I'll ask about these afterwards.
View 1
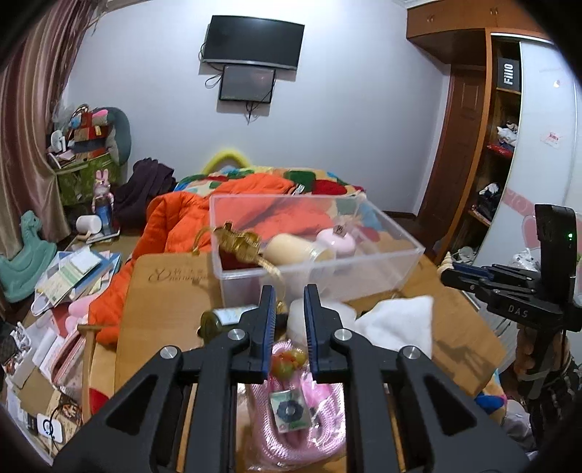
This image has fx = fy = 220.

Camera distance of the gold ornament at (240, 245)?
19.8 centimeters
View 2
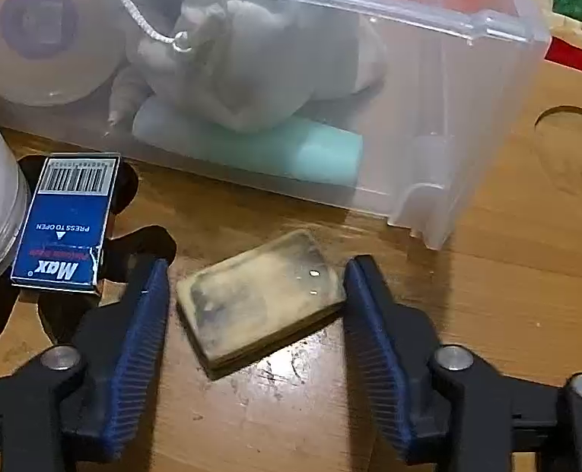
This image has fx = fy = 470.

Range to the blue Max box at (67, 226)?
12.8 centimeters
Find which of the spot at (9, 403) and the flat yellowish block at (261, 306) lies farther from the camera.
The flat yellowish block at (261, 306)
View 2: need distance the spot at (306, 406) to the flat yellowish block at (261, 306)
2.9 centimeters
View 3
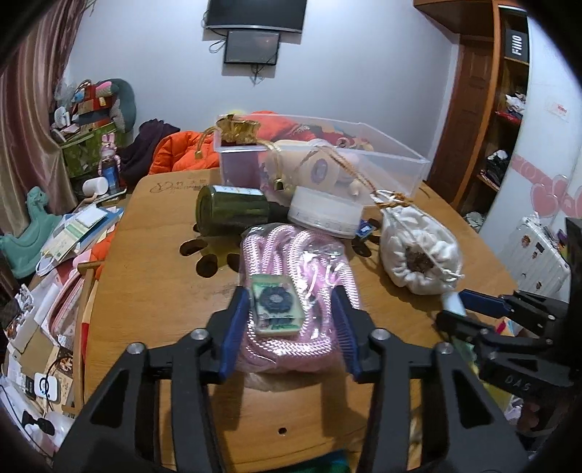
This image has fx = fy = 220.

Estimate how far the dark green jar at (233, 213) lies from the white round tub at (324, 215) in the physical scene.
7.0 centimeters
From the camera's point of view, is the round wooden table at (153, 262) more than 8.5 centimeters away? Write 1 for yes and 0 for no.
1
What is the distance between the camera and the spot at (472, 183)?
117.7 centimeters
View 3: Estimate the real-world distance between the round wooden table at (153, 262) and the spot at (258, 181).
12.0 centimeters
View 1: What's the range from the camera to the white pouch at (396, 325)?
16.7 centimeters
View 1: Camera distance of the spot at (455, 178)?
178.4 centimeters
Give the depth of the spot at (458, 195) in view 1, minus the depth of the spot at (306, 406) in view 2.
164.7 centimeters
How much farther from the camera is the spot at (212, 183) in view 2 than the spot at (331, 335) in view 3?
3.8 centimeters
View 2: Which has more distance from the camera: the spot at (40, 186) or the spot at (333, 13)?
The spot at (40, 186)
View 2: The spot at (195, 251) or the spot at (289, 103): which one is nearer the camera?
The spot at (289, 103)
